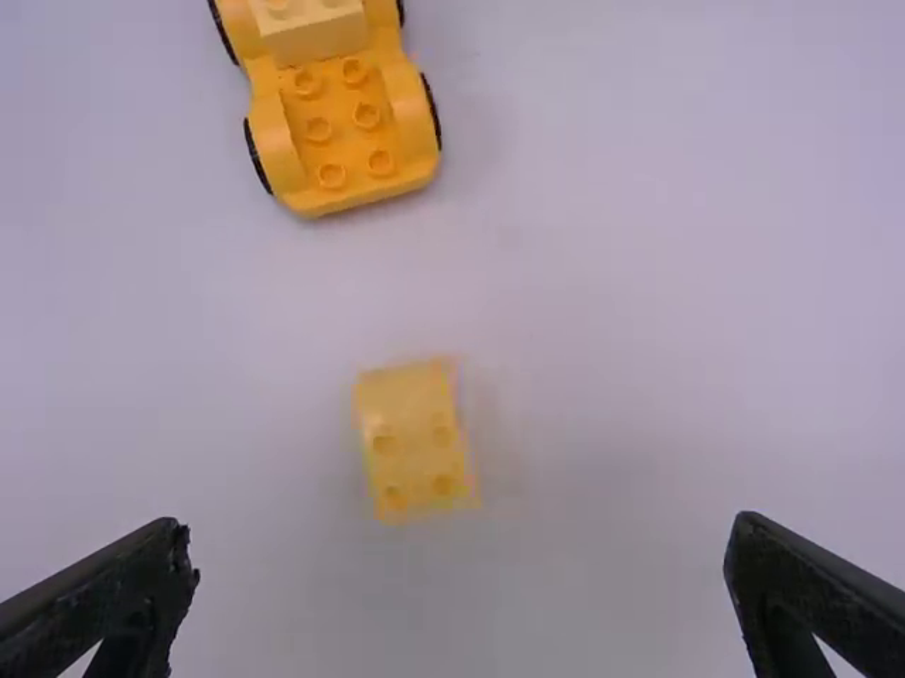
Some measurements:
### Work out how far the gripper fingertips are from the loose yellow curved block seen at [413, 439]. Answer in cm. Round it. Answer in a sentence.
The separation between the fingertips and the loose yellow curved block seen at [413, 439] measures 8 centimetres.

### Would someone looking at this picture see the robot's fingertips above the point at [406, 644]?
Yes.

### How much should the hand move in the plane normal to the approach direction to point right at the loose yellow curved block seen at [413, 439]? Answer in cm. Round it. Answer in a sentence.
In the gripper's own frame, pointing the fingers straight at the loose yellow curved block seen at [413, 439] calls for a shift of 1 centimetre left and 3 centimetres down.

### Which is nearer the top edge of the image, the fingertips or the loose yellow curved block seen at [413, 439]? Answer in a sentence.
The loose yellow curved block seen at [413, 439] is nearer the top of the image than the fingertips.

